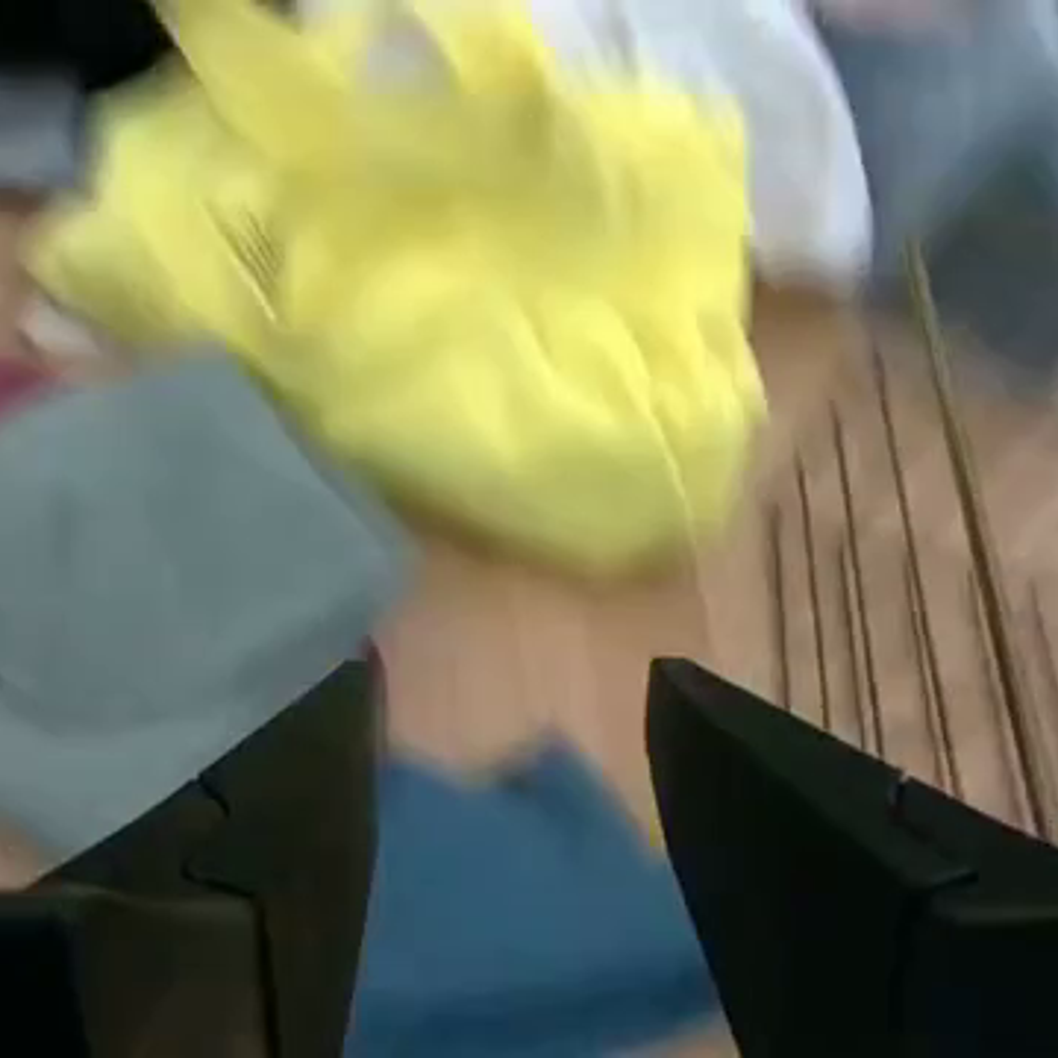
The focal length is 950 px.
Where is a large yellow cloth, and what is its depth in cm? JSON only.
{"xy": [398, 207], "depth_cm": 29.4}
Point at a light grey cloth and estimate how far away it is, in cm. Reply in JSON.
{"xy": [174, 568], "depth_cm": 24.6}
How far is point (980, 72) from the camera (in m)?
0.357
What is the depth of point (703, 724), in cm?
8.8
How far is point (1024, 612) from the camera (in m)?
0.379
